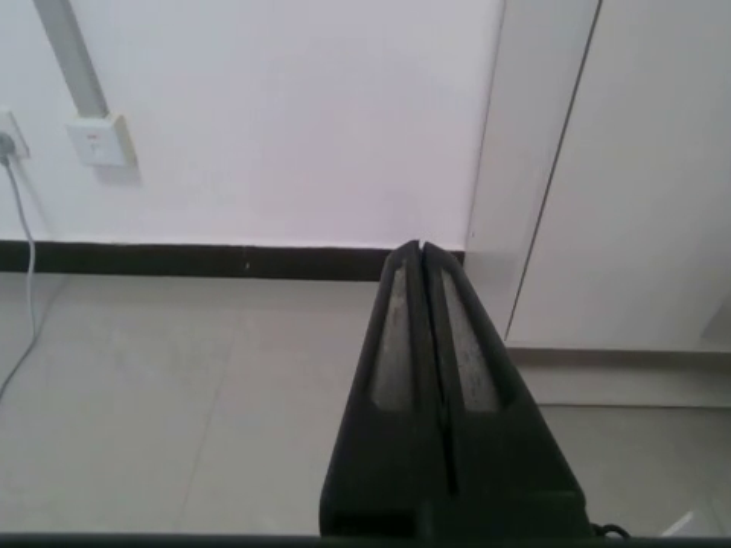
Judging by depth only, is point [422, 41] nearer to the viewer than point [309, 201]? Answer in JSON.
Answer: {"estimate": true}
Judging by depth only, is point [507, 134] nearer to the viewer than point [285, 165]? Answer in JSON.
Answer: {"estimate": true}
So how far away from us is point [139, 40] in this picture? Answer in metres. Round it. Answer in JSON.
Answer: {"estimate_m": 0.59}
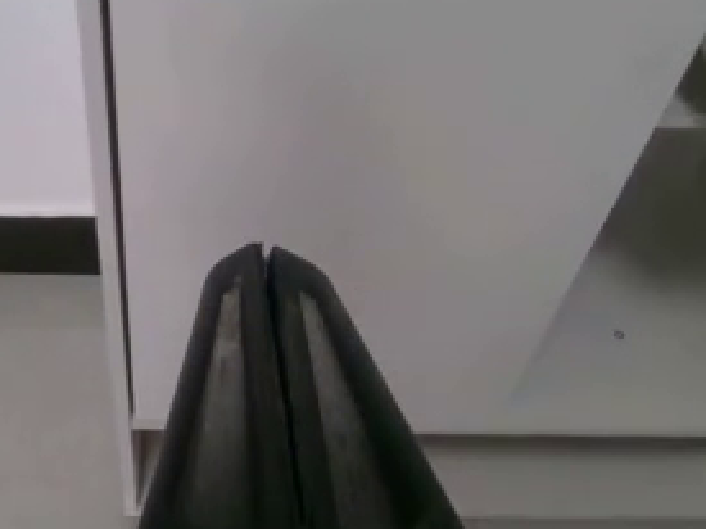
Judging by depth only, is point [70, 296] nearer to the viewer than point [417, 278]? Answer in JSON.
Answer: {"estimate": false}
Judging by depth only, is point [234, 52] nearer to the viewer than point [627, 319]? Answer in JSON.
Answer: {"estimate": true}
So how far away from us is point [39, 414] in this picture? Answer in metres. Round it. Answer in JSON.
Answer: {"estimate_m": 0.59}
